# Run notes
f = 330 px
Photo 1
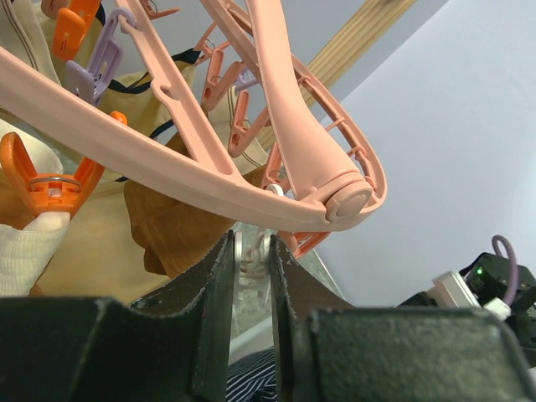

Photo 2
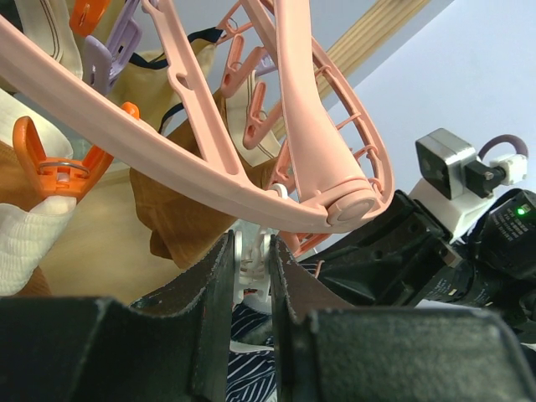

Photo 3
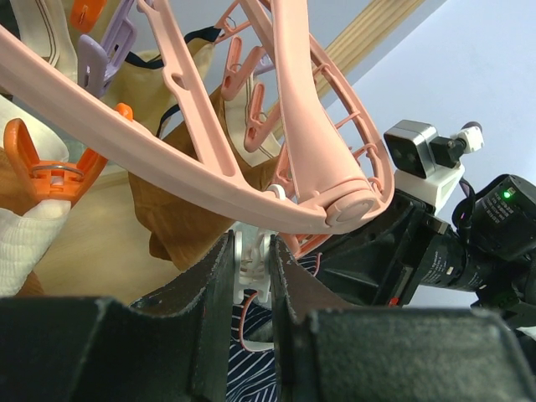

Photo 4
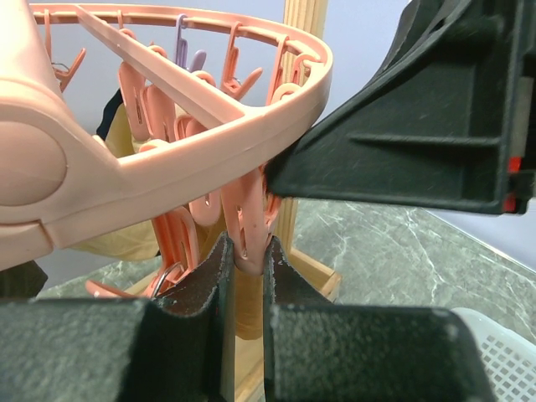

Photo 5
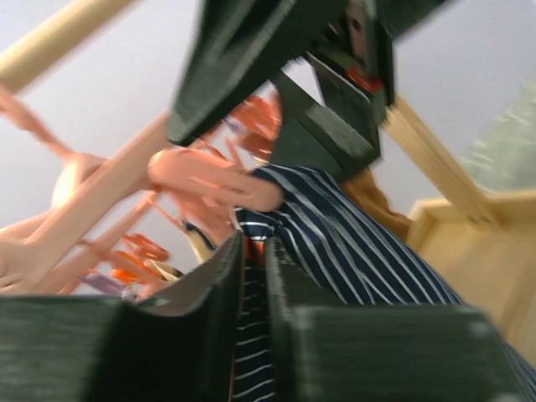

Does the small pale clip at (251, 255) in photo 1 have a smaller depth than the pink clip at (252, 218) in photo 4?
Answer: no
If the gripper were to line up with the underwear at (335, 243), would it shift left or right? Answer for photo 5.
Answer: right
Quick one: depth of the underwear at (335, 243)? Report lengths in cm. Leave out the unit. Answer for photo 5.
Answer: 16.2
